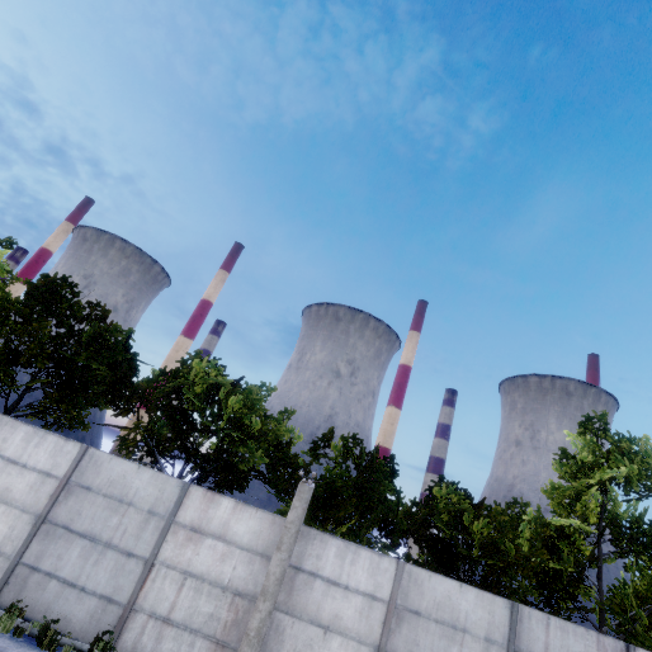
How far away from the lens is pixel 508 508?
14975mm

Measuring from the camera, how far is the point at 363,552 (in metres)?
10.5

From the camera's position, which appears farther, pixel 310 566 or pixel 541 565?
pixel 541 565

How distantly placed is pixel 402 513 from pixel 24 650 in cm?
1027

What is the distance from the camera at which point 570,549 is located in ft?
40.9

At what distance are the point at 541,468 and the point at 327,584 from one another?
80.4 m

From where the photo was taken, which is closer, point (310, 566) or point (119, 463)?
point (310, 566)

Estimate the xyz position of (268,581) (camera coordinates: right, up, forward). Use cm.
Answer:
(-121, -564, 933)

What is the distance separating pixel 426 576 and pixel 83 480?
921 cm

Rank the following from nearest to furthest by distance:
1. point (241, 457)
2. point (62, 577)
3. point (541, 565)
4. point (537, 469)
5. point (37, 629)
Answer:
point (37, 629) → point (62, 577) → point (541, 565) → point (241, 457) → point (537, 469)

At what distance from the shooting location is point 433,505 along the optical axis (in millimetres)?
14385

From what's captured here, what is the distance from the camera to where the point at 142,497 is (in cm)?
1117

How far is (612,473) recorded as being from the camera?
1287 cm

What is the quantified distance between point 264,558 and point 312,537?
1.26 m

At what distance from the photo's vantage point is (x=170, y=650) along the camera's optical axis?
386 inches

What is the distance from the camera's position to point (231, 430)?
17017 mm

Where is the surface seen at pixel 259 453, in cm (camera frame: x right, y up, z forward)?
(-253, -504, 1650)

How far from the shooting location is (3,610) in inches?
403

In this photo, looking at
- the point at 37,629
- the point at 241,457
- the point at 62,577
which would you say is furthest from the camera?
the point at 241,457

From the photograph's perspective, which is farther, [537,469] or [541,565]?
[537,469]

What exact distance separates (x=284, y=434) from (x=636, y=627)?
13608 millimetres

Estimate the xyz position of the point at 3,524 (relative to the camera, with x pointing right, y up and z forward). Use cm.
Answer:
(-794, -493, 1097)

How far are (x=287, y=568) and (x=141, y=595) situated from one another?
365 centimetres
